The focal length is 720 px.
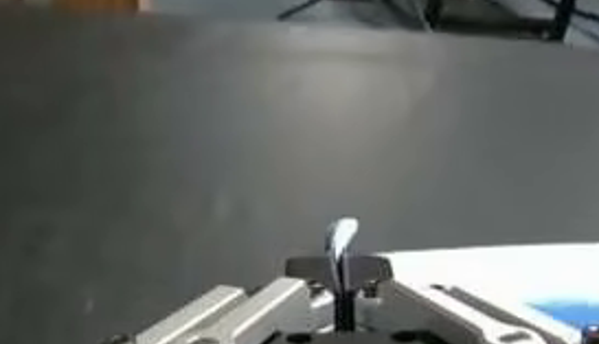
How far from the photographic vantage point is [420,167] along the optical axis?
437 millimetres

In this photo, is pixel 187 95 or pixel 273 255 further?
pixel 187 95

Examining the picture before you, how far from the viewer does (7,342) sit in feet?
0.976

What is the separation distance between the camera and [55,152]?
0.401m

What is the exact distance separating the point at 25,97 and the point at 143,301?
182 millimetres

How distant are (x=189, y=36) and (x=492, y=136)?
9.07 inches

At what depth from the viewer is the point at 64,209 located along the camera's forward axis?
364 millimetres

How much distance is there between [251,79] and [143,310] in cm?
21.2

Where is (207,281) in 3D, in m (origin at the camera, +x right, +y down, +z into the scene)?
(-0.042, 0.049, 0.339)

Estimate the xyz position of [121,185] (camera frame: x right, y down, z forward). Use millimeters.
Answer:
(-94, 6, 386)

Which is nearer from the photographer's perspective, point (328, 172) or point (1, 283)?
point (1, 283)

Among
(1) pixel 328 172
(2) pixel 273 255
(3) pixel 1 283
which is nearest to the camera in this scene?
(3) pixel 1 283

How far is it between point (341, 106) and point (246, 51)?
9.0 centimetres

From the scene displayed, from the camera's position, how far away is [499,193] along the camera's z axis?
1.395 ft

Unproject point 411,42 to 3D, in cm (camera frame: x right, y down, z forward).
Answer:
(9.0, -10.4, 57.2)

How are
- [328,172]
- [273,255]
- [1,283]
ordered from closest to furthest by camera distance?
[1,283] → [273,255] → [328,172]

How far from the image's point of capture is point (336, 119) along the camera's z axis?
467 mm

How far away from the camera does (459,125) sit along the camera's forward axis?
0.480m

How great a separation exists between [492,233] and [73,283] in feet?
0.712

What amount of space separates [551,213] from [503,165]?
0.154 ft

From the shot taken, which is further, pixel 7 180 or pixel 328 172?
pixel 328 172

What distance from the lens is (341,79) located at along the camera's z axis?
50.8 centimetres

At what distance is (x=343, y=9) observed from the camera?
254.4cm
